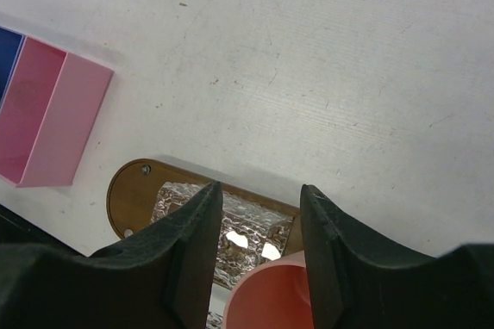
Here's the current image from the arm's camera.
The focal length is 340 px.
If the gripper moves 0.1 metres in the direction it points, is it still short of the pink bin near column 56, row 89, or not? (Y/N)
Y
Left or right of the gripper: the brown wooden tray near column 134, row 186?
left
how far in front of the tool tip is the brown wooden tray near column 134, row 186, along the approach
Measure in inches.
5.4 inches
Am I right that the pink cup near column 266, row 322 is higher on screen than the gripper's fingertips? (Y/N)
N
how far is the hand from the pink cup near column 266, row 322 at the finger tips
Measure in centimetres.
14.2 centimetres
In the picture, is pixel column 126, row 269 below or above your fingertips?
below
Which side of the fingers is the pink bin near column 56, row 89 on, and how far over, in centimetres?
23.3 centimetres to the left
